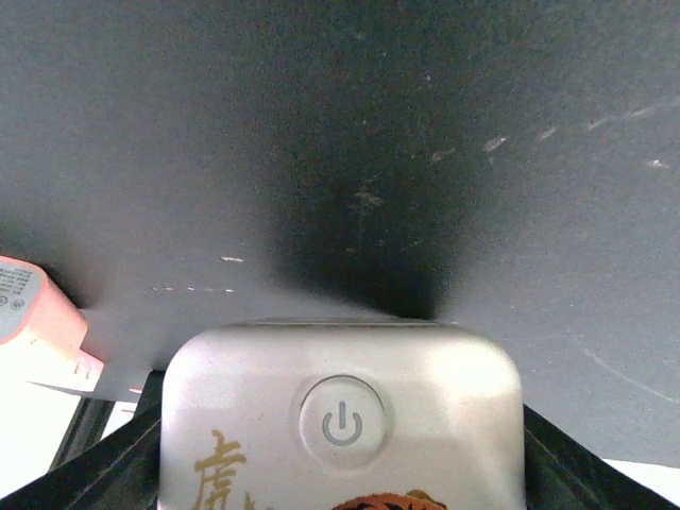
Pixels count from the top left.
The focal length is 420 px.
Which is closest to the camera between the spot at pixel (503, 417) and the plug near (45, 338)? spot at pixel (503, 417)
Estimate, in the real 3D scene, the distance from the plug near (45, 338) to the spot at pixel (344, 193). I need it in centimeters. 11.3
What's the depth to the spot at pixel (344, 193) (centimeters)? 7.3
Which is at less depth: the spot at pixel (625, 449) or the spot at pixel (531, 312)? spot at pixel (531, 312)
How far are the spot at pixel (625, 449) and the spot at pixel (648, 187) from each other (centimeters)? 26.7
Could you estimate how far the spot at pixel (648, 187) is from the camera (centimeters)? 6.0
